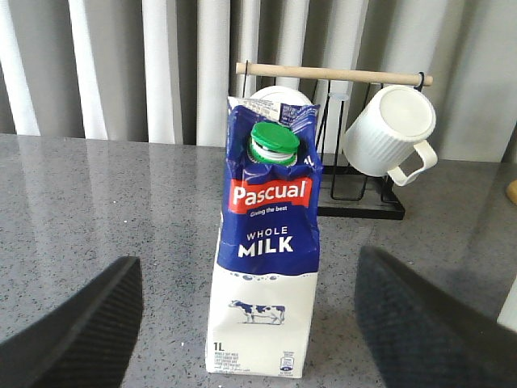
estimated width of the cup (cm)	9.8
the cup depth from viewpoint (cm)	44.1
